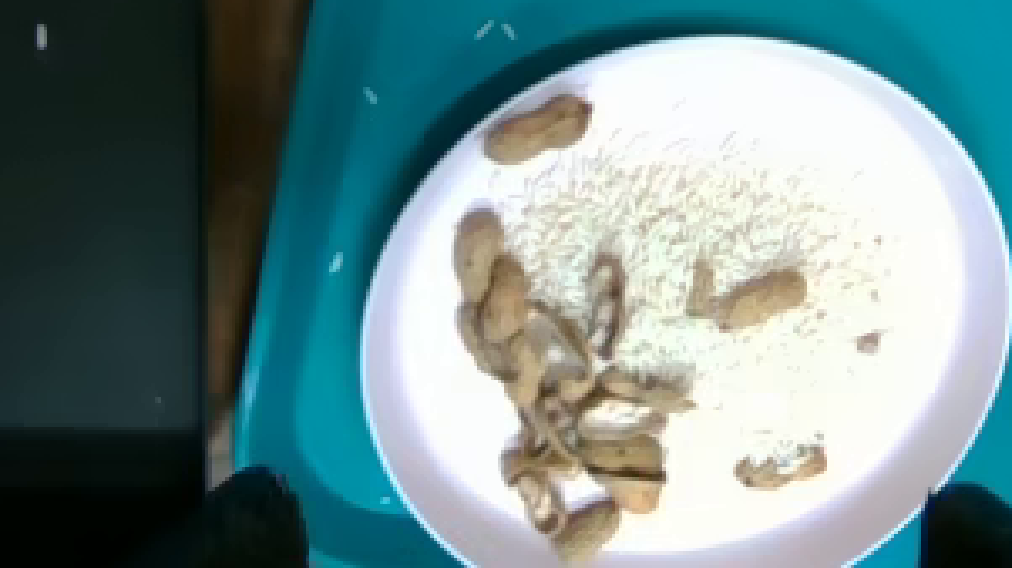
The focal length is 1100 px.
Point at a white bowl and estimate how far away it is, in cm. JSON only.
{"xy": [734, 546], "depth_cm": 35.0}
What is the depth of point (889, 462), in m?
0.345
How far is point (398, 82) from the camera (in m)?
0.291
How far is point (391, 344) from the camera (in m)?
0.304
